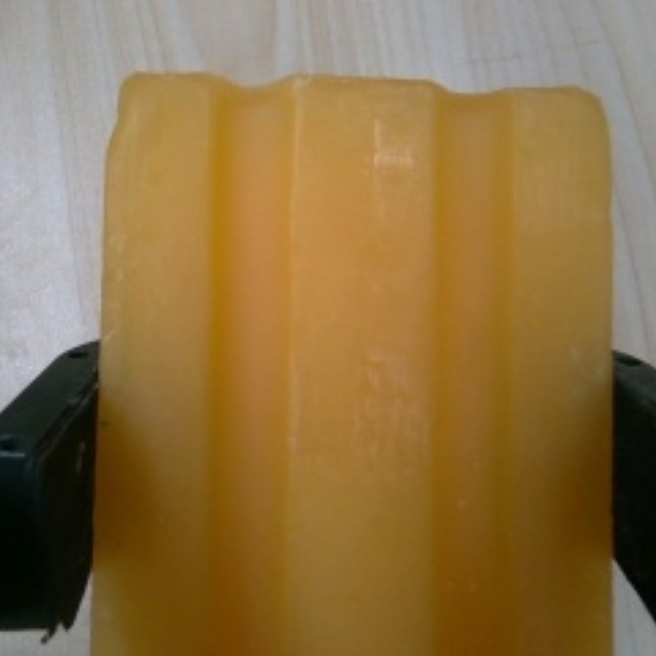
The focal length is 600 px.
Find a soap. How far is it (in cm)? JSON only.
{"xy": [353, 457], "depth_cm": 7.3}
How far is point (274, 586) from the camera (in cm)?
7.3
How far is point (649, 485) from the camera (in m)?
0.072
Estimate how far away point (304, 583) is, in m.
0.072
